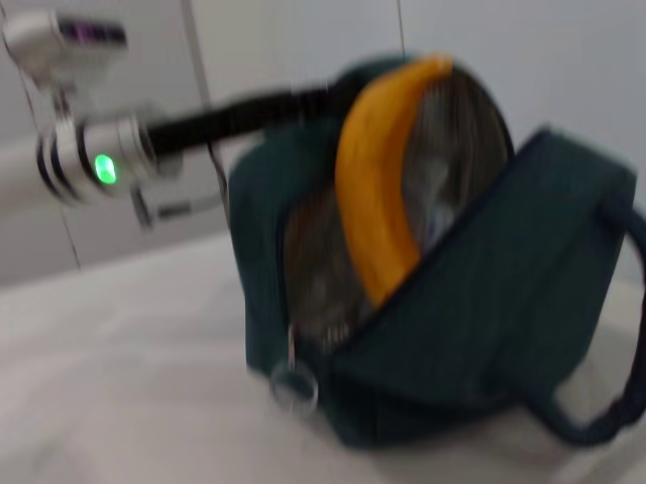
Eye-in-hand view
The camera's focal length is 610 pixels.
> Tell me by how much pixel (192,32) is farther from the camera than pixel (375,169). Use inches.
Approx. 35.8 inches.
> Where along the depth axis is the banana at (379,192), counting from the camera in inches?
Approx. 13.5 inches.
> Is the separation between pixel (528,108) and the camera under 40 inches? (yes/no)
Yes.
